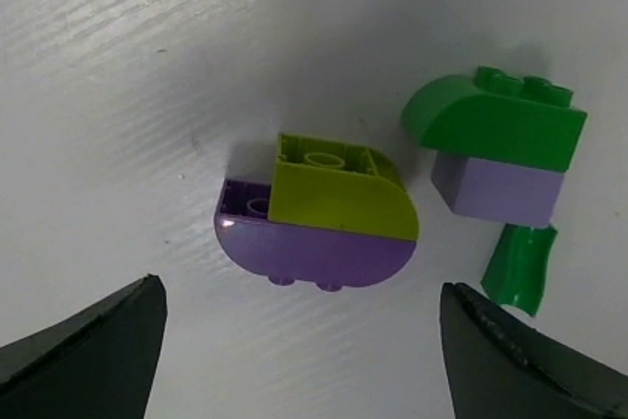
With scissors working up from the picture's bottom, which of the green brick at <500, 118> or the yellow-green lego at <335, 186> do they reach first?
The yellow-green lego.
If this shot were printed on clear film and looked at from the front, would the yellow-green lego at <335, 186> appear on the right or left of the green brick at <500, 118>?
Left.
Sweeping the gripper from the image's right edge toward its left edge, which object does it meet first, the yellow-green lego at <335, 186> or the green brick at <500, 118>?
The green brick.
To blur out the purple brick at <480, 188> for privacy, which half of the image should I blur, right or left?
Right.
